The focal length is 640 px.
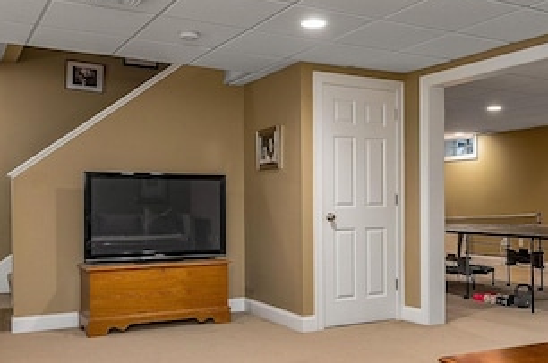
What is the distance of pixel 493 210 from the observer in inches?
432

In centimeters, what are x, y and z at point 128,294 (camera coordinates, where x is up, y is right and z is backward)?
(-92, -118, -523)

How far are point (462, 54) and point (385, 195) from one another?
1.37 metres

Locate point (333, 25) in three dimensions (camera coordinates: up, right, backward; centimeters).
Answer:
(100, 39, -419)

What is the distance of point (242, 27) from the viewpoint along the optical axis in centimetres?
429

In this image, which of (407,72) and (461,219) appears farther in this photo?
(461,219)

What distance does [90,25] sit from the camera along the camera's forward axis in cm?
426

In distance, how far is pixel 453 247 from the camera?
11723 millimetres

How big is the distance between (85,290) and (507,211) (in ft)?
25.2

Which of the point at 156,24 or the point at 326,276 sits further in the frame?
the point at 326,276

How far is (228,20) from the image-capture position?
4.12m

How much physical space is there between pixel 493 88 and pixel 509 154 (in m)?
4.47

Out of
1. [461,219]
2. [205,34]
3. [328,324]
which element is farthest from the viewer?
[461,219]

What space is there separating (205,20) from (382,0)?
1141mm

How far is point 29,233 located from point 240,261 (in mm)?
1904

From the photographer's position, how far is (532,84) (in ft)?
20.4

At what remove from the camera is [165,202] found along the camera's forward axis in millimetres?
5582

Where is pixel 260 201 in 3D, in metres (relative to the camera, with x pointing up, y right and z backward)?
(-0.19, -0.12, -5.91)

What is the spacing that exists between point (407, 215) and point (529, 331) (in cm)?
139

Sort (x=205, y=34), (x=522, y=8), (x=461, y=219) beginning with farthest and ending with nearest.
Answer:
(x=461, y=219) → (x=205, y=34) → (x=522, y=8)

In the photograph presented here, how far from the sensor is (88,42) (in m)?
4.68

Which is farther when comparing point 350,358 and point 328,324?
point 328,324

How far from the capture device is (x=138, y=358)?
436 centimetres
